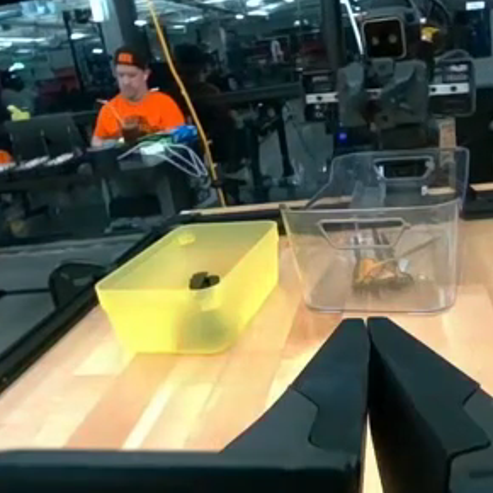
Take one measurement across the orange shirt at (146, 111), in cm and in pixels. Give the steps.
Physical size: about 39.3 cm
Edge pixels: (98, 119), (177, 107)
Apparent size = sqrt((177 - 98)^2 + (119 - 107)^2) = 80 px
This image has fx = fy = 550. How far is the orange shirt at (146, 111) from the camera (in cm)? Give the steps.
Depth = focal length * physical size / apparent size = 550 * 39.3 / 80 = 270.2 cm
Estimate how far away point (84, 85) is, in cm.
351.7
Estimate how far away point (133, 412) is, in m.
0.425
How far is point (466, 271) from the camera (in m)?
0.587
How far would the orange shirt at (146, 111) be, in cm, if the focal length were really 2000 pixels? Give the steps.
Depth = focal length * physical size / apparent size = 2000 * 39.3 / 80 = 982.5 cm
